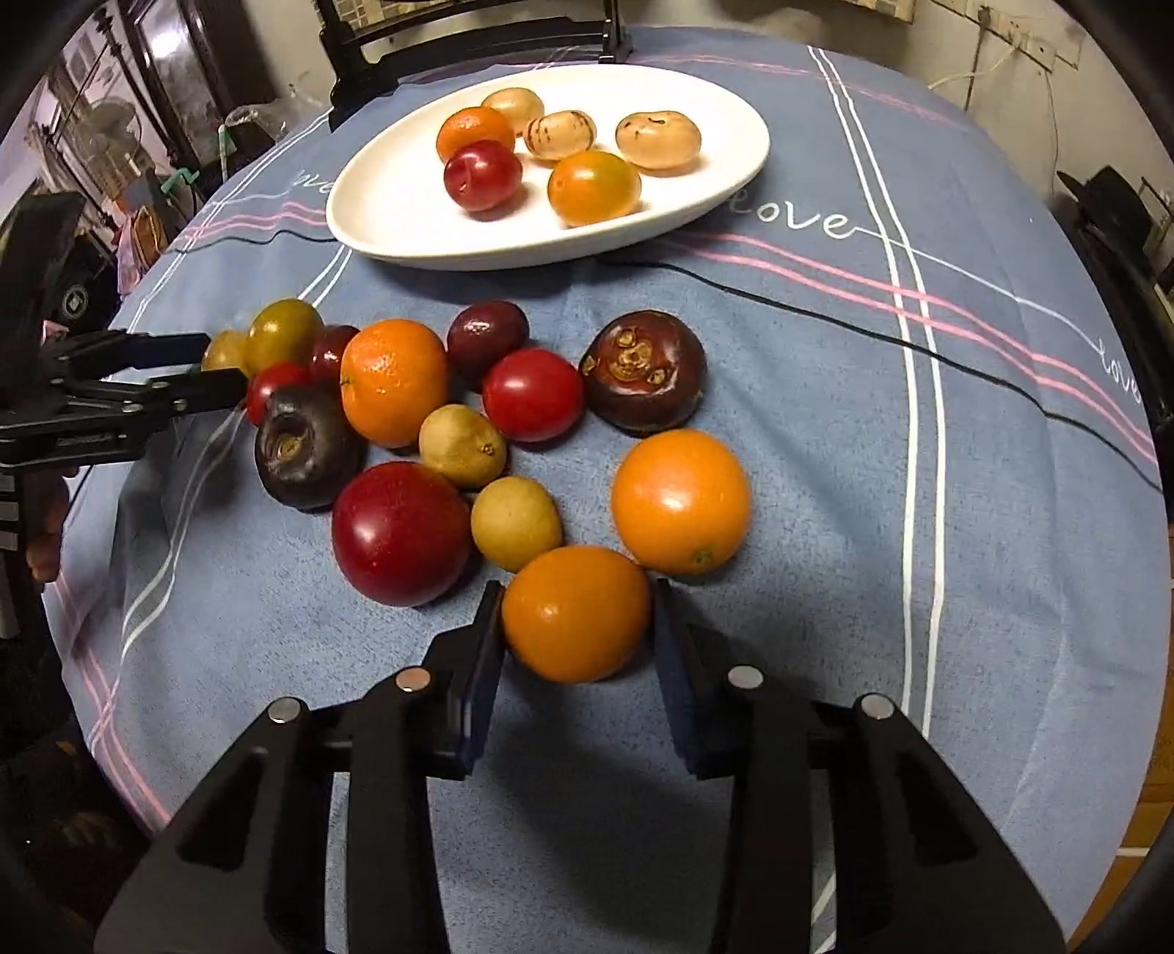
- Compared with the orange fruit at x=577, y=610, which side edge of the frame is the smooth orange at x=393, y=382 farther from, left or right?
= right
- Rotate the picture 90 degrees anticlockwise: which edge, top or bottom, is the smooth orange at x=393, y=382 now closer to?
= bottom
- If this photo were printed on thin paper, held up to a light and viewed from the back, on which side would the white plate at x=389, y=207 be: left or right?
= right
